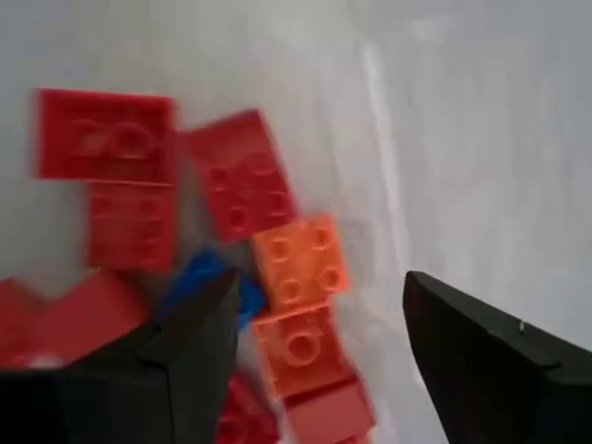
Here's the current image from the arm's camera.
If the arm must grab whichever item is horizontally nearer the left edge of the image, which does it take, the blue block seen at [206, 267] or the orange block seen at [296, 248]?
The blue block
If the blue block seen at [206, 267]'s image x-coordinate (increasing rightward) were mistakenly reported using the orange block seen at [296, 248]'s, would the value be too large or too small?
Too large
